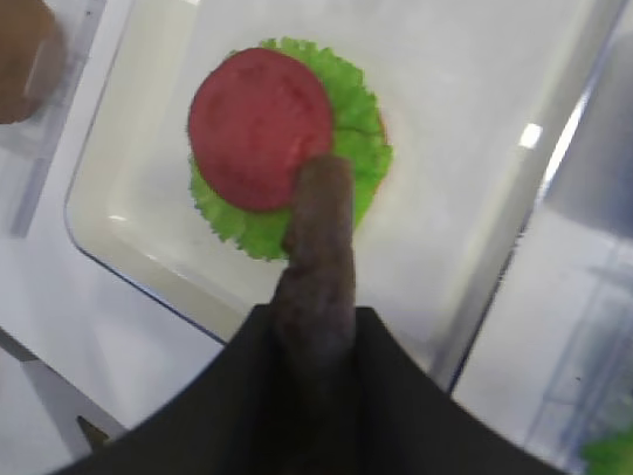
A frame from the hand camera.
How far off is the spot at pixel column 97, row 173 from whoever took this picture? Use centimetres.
36.1 centimetres
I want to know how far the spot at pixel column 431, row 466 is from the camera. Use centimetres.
6.3 centimetres
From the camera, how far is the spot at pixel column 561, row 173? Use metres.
0.261 metres
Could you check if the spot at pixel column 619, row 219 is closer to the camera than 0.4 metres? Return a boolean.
True
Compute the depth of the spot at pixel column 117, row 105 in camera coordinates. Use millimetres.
352 millimetres
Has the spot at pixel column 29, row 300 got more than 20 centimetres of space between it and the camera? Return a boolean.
True
